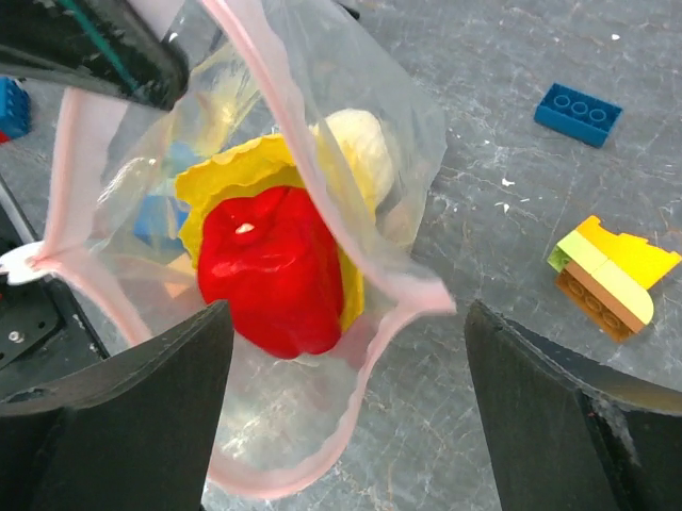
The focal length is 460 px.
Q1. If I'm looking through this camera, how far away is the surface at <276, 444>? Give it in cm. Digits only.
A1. 33.8

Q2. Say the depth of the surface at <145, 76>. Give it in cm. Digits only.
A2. 11.9

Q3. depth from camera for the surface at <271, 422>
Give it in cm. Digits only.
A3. 34.5

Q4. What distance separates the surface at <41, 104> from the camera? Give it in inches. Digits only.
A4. 21.0

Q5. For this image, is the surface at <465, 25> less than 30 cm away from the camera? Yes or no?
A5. no

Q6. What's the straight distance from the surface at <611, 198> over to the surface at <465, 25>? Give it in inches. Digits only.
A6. 9.5

